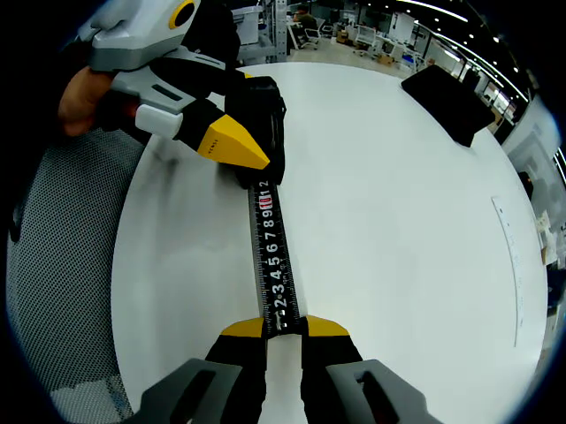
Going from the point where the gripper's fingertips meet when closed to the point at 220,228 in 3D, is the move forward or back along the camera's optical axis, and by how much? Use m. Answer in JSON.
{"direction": "forward", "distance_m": 0.034}

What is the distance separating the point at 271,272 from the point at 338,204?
8.9 cm

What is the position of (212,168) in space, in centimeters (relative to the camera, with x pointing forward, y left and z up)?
(18.8, 8.0, 6.1)

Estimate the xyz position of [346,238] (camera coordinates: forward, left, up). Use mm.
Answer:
(152, -51, -12)

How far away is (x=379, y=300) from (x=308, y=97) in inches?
11.69

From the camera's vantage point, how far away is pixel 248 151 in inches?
5.01

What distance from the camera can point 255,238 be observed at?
0.132 meters

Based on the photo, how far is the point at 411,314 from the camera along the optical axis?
0.400 feet

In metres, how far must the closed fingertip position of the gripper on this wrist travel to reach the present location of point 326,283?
0.034

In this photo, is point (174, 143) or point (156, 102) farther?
point (174, 143)

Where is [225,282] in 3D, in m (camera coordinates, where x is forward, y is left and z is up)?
(0.140, 0.048, -0.047)

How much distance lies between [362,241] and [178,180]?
20.1cm

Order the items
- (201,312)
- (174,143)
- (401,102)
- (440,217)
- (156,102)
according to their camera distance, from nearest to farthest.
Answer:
(156,102) → (201,312) → (440,217) → (174,143) → (401,102)

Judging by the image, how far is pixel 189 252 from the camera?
0.151 meters

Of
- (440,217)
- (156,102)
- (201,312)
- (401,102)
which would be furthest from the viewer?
(401,102)

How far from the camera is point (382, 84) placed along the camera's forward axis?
29.7 centimetres

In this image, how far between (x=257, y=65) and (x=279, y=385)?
1.949 ft

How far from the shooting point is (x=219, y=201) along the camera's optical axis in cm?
17.0

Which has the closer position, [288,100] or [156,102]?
[156,102]

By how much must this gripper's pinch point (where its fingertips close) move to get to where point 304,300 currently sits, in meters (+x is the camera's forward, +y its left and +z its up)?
(0.008, -0.011, 0.004)

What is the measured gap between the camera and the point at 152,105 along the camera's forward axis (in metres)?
0.085

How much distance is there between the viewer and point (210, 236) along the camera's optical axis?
15.6cm

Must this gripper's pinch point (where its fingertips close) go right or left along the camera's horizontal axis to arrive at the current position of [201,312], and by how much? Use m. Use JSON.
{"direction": "left", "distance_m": 0.073}

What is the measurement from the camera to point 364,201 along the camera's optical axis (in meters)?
0.167

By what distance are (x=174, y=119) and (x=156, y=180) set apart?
125mm

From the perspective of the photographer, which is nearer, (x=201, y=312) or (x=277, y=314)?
(x=277, y=314)

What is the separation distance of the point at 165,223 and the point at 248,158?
0.360 ft
